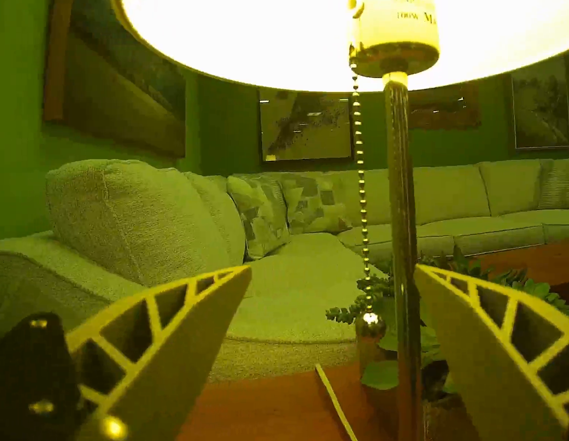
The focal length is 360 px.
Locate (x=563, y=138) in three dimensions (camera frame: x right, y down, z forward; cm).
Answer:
(270.7, -74.7, 295.0)

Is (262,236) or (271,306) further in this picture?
(262,236)

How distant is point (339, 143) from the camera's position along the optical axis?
2763 mm

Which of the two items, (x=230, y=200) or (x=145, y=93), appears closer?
(x=145, y=93)

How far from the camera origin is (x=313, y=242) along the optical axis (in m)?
2.098

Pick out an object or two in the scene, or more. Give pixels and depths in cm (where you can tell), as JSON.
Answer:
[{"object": "thin beaded string", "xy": [361, 173]}, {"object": "small bead", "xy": [371, 326]}, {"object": "chrome pole", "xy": [401, 215], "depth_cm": 16.7}]

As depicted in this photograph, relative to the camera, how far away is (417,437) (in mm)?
181

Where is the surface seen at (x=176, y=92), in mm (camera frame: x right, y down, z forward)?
(-586, -670, 1861)

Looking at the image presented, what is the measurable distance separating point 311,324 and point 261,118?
233.0 centimetres

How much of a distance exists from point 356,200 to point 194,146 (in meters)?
1.200

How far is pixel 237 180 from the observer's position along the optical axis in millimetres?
1862

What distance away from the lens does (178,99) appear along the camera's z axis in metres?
1.891

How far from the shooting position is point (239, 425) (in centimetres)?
41.5

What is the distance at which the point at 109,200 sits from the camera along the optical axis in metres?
0.609

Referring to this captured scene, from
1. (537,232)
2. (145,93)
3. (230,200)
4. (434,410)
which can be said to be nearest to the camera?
(434,410)

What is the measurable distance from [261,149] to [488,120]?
6.727 feet

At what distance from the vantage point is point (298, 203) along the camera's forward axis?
7.715 feet

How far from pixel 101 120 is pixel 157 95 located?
57.6cm
